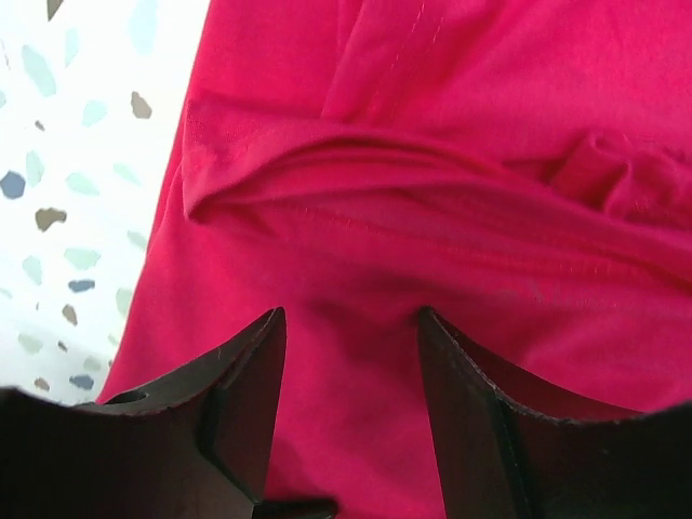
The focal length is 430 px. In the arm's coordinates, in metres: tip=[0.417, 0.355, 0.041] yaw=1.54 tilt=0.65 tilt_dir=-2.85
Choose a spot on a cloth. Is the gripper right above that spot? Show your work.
Cloth: pixel (477, 159)
Spot straight below the gripper: (358, 305)
Error right in the image ≈ 0.039 m
Error up in the image ≈ 0.054 m
Image right, in the arm's axes = (cos(yaw), sin(yaw)) = (cos(1.54), sin(1.54)) = (0.031, 1.000)
Image up, in the arm's axes = (-sin(yaw), cos(yaw)) = (-1.000, 0.031)
Move = error right × image right + error up × image up = 0.039 × (0.031, 1.000) + 0.054 × (-1.000, 0.031) = (-0.053, 0.041) m
Target = tip + move = (0.417, 0.355) + (-0.053, 0.041) = (0.364, 0.396) m
Distance to move = √((-0.053)² + 0.041²) = 0.067 m
Lined up (within 0.02 m)? 0.067 ≥ 0.02, so no
